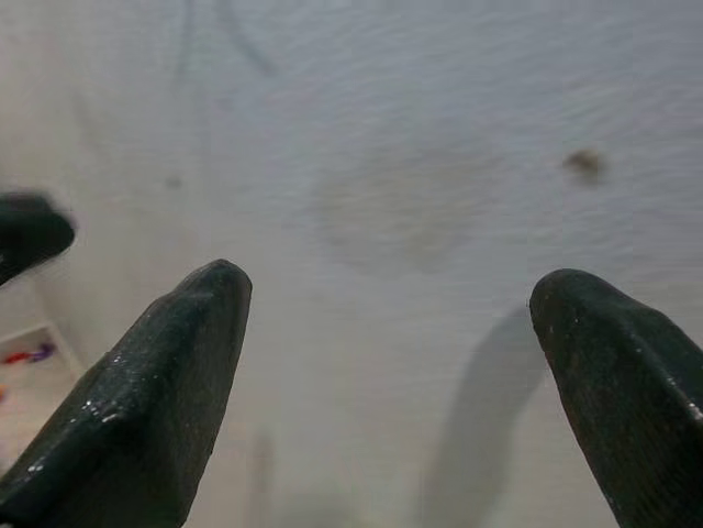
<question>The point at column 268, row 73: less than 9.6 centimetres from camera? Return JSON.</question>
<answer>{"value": false}</answer>
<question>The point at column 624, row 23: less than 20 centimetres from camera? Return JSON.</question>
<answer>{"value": true}</answer>
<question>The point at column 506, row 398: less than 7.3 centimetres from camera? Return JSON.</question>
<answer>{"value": false}</answer>
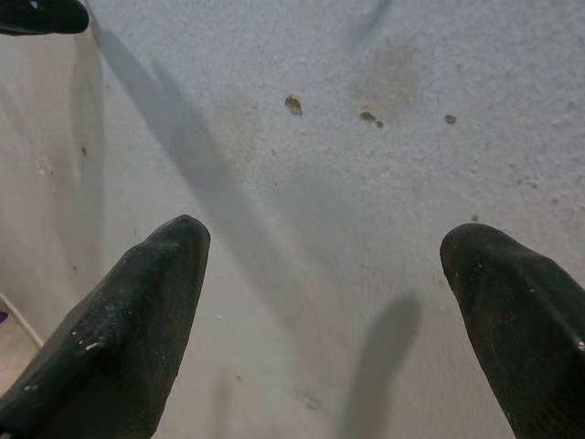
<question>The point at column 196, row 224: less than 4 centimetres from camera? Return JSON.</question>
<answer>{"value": false}</answer>
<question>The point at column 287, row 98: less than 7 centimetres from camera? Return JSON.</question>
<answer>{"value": false}</answer>
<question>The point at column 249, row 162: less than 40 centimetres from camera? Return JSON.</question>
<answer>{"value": true}</answer>
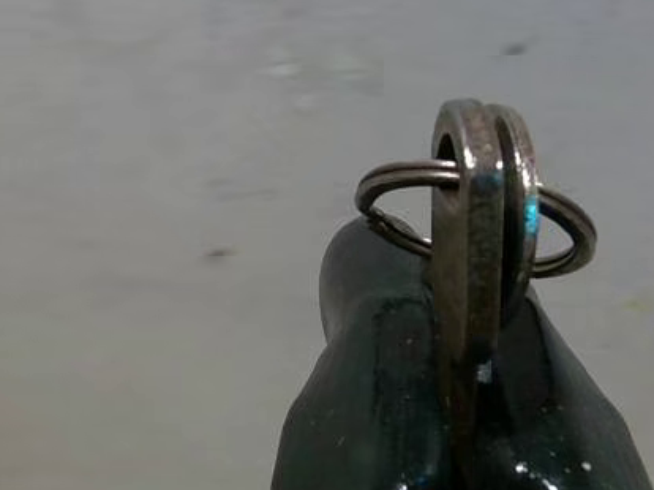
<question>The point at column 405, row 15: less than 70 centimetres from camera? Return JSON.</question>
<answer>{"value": true}</answer>
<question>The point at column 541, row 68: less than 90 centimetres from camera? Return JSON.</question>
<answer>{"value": true}</answer>
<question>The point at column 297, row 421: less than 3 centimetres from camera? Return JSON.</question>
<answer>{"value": false}</answer>
